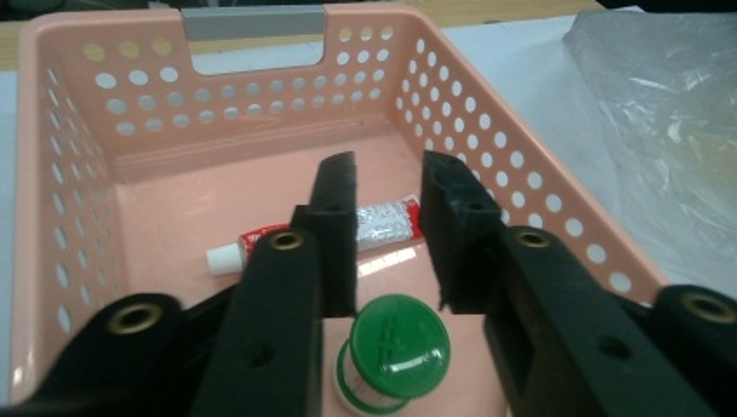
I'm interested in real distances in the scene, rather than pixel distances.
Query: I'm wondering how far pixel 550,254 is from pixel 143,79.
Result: 21.7 cm
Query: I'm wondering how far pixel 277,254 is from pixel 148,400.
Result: 3.0 cm
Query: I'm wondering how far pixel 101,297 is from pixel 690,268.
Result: 35.9 cm
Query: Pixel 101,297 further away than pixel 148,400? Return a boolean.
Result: true
